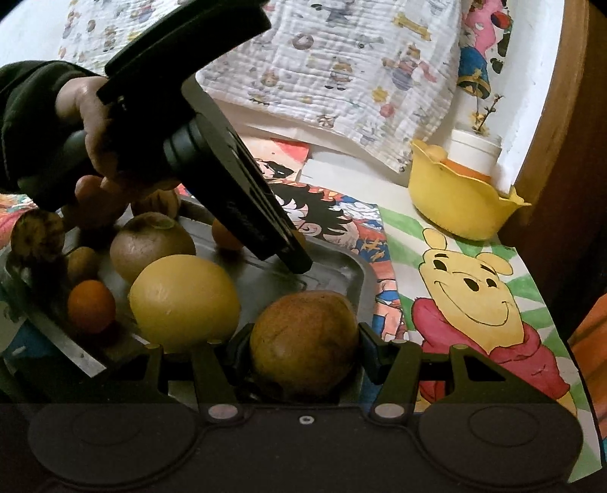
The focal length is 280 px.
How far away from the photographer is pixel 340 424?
5.1cm

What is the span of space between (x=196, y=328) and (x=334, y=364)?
6.6cm

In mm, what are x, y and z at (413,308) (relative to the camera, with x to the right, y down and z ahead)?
(90, 40, 227)

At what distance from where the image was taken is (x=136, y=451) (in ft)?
0.119

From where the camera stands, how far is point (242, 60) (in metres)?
0.394

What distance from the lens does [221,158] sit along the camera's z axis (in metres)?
0.114

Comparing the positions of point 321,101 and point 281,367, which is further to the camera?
point 321,101

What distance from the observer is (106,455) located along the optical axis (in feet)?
0.107

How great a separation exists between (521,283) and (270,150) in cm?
47.8

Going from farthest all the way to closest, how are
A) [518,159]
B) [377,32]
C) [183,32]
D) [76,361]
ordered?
[518,159] > [377,32] > [76,361] > [183,32]

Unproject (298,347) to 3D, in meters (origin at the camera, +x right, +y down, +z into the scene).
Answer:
(-0.003, 0.034, 0.108)

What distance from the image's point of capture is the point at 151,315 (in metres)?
0.124

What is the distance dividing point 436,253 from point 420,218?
0.098m

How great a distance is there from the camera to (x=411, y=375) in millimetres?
71

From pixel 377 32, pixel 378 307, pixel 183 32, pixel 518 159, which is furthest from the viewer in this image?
pixel 518 159

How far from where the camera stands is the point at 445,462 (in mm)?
37

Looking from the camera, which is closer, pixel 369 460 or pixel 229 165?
pixel 369 460

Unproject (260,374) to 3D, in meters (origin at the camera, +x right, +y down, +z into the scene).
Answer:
(-0.019, 0.046, 0.108)

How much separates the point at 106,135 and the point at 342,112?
0.421 m

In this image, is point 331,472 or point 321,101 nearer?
point 331,472

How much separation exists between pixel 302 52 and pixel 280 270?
0.399 m

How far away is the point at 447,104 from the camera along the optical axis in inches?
15.71

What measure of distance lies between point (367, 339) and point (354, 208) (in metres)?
0.287
